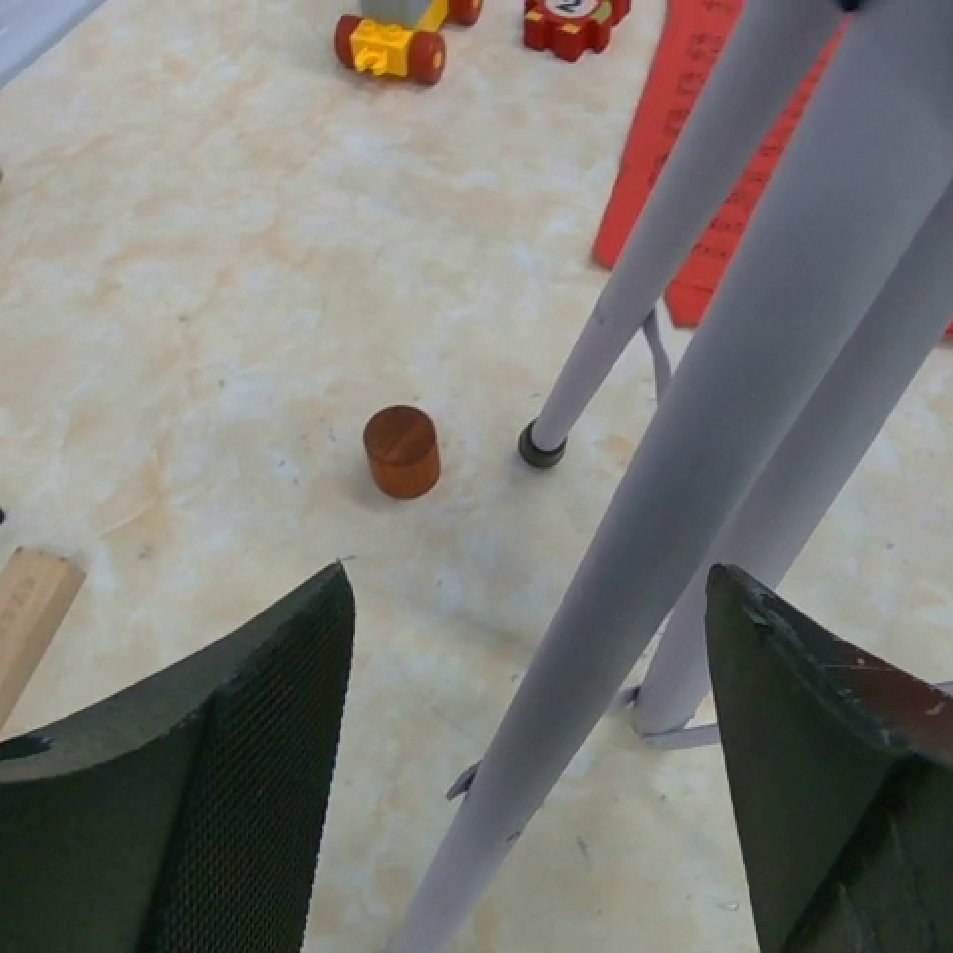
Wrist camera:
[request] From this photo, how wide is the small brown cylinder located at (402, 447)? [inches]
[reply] 1.1 inches wide.
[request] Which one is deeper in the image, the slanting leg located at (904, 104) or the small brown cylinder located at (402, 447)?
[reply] The small brown cylinder is further.
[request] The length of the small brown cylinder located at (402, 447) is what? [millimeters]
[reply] My estimate is 38 millimeters.
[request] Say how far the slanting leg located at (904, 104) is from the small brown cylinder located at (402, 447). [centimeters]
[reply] My estimate is 27.2 centimeters.
